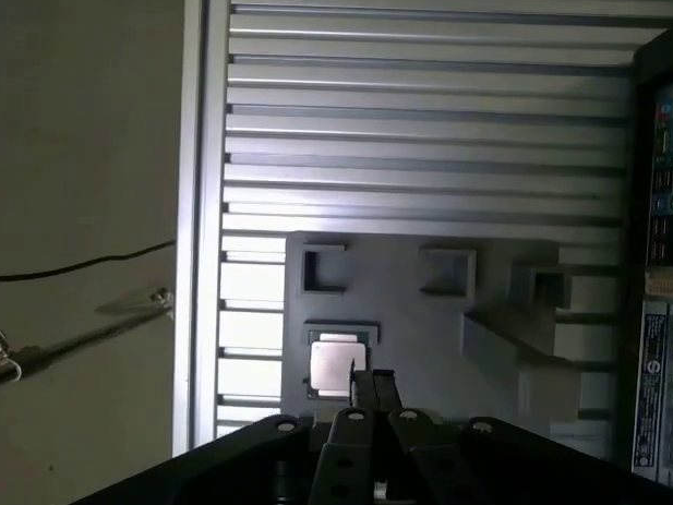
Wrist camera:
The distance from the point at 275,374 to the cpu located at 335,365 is 5.6 cm.
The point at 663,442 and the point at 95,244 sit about 126.8 cm from each other.
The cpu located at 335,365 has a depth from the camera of 33.0 cm.
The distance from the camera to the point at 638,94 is 32.2 cm.
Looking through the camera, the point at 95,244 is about 118.5 cm away.
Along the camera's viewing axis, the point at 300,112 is 34.8 cm out.
